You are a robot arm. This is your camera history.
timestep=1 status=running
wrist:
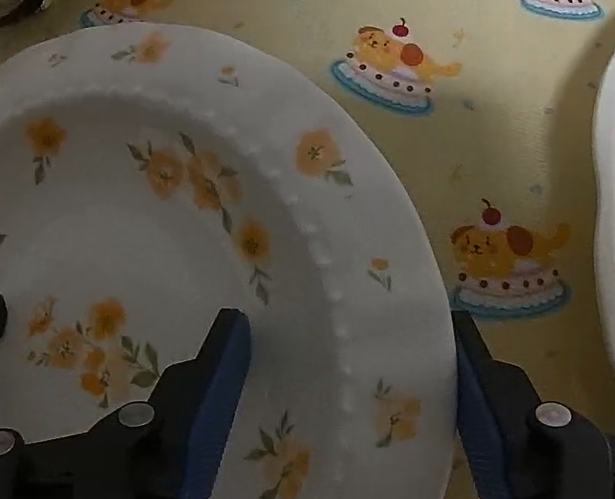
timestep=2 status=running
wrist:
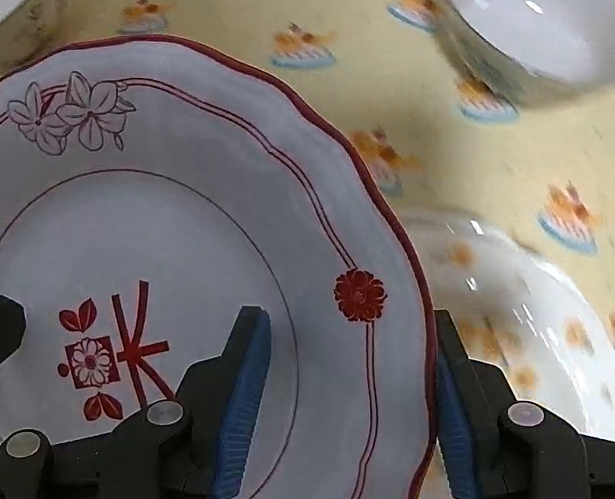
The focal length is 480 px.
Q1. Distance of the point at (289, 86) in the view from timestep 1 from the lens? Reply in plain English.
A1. It's 11.9 cm away.

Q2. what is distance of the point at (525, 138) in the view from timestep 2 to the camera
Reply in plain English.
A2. It's roughly 25.3 cm from the lens.

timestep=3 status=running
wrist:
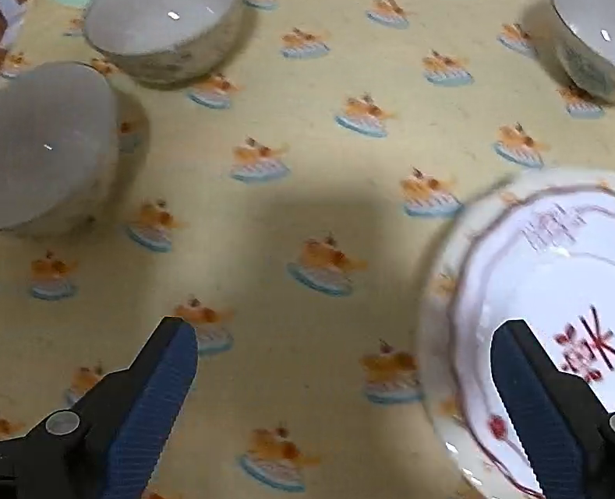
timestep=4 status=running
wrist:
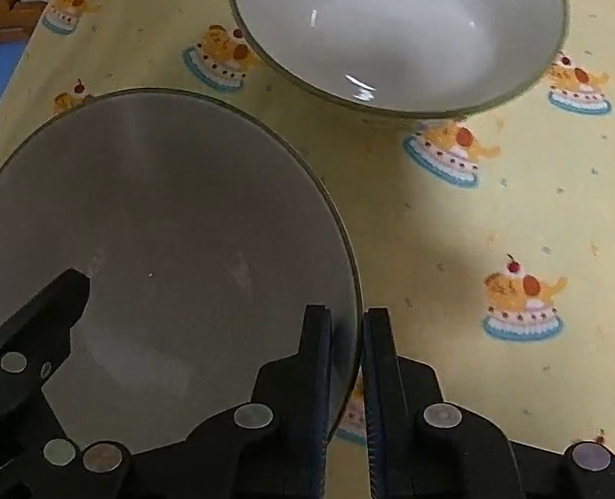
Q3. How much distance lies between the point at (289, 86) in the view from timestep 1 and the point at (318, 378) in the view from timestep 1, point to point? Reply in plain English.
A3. Best guess: 7.3 cm.

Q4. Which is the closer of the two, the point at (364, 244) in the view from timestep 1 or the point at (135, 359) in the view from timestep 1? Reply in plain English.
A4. Looks like the point at (364, 244) in the view from timestep 1.

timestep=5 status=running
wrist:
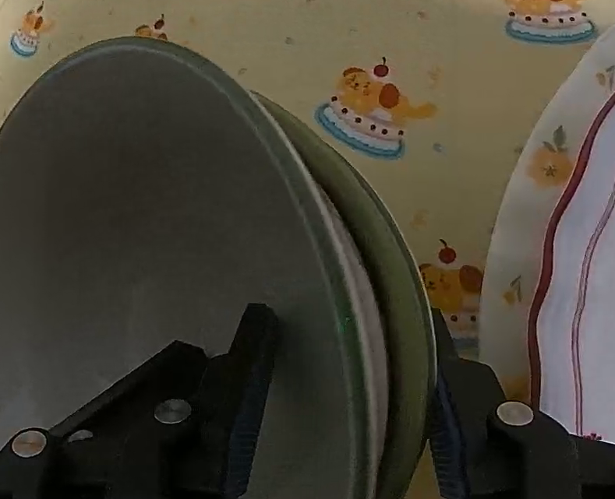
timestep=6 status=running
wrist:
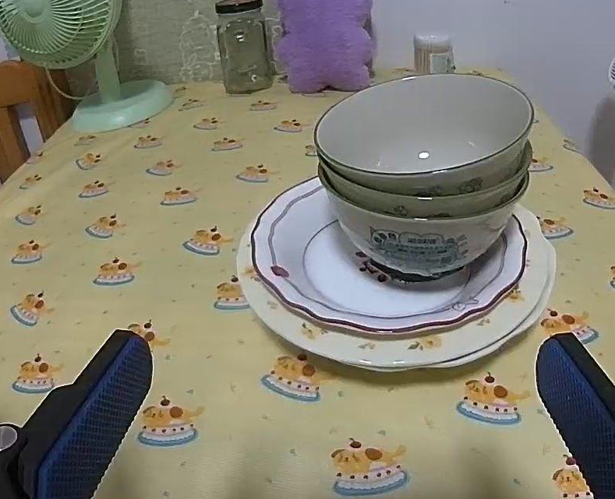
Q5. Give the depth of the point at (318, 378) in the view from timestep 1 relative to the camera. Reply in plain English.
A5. 10.9 cm or so.

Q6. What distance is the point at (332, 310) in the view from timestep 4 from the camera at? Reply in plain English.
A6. Looks like 12.4 cm.

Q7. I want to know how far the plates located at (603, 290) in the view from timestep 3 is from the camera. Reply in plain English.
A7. Roughly 24.3 cm from the viewpoint.

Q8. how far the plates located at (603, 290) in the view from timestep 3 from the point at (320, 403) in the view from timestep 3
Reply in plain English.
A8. approx 17.6 cm

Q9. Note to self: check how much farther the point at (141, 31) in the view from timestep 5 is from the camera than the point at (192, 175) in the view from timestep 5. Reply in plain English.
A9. The gap is 10.9 cm.

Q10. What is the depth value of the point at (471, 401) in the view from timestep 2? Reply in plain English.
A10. The point at (471, 401) in the view from timestep 2 sits about 8.3 cm away.

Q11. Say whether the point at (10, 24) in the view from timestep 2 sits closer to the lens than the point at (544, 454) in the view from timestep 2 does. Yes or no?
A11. no

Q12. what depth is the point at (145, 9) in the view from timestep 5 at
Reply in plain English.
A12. I'd estimate 21.5 cm.

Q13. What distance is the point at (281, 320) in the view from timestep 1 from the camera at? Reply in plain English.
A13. About 11.9 cm from the camera.

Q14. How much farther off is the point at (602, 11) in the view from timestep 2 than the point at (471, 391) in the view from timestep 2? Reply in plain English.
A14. About 13.1 cm.

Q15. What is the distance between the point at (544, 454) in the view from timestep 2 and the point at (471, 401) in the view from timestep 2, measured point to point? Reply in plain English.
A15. roughly 1.9 cm

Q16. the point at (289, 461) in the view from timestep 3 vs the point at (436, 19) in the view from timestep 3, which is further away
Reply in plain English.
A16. the point at (436, 19) in the view from timestep 3

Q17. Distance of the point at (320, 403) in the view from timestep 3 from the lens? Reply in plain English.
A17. I'd estimate 25.9 cm.

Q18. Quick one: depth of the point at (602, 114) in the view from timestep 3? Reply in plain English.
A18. I'd estimate 32.3 cm.

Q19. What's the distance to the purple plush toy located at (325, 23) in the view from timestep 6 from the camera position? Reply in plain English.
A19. About 61.6 cm.

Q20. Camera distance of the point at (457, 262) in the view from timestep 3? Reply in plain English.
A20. About 23.9 cm from the camera.

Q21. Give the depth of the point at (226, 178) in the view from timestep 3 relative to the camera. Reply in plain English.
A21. 31.8 cm or so.

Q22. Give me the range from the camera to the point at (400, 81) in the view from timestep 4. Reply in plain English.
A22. 19.7 cm or so.

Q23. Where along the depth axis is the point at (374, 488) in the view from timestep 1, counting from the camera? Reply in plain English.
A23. About 9.7 cm.

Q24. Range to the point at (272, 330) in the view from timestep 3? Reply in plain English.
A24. Depth: 27.7 cm.

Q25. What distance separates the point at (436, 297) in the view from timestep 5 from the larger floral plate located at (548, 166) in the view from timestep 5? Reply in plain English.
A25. My estimate is 6.5 cm.

